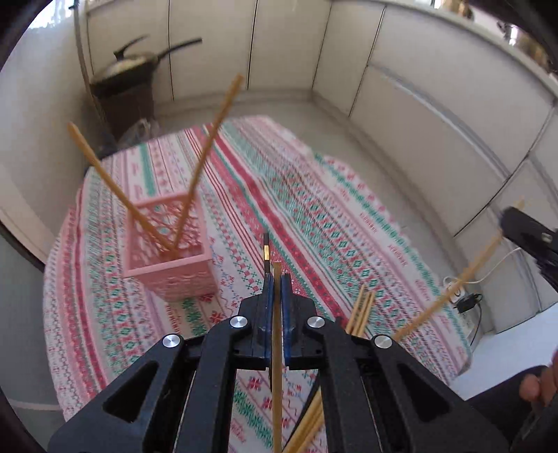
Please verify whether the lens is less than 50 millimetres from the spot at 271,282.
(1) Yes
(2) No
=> (2)
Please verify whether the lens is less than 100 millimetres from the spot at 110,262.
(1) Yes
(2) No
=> (2)
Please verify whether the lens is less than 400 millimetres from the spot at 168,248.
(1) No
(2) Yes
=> (2)
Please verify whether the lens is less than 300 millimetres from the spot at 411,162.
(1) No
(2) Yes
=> (1)
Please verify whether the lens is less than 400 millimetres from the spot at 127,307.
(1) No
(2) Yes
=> (2)
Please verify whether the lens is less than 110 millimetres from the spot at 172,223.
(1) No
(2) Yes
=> (1)
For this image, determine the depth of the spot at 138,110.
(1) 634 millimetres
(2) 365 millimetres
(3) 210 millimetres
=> (1)
